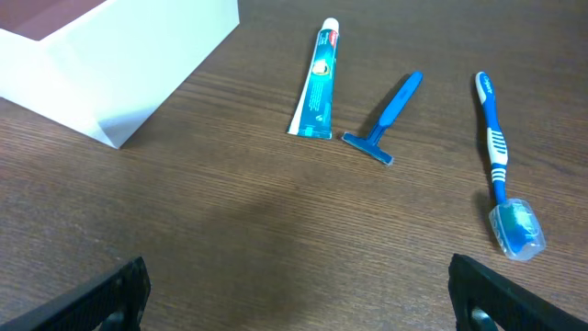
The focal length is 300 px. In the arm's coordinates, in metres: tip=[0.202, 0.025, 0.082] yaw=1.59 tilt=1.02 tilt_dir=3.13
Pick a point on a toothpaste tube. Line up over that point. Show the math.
Toothpaste tube: at (310, 120)
Spot straight below the gripper: (282, 314)
Gap right in the picture ~ 0.020 m
Gap up in the picture ~ 0.141 m
Picture right, in the arm's axes = (cos(yaw), sin(yaw)) = (cos(1.59), sin(1.59)) = (-0.019, 1.000)
Picture up, in the arm's axes = (-sin(yaw), cos(yaw)) = (-1.000, -0.019)
Move = gap right * picture right + gap up * picture up = 0.020 * (-0.019, 1.000) + 0.141 * (-1.000, -0.019) = (-0.141, 0.017) m
Goal = tip + move = (0.202, 0.025) + (-0.141, 0.017) = (0.061, 0.042) m
Length of the move = sqrt((-0.141)**2 + 0.017**2) = 0.142 m
Lined up already (within 0.02 m)? 0.142 >= 0.02, so no
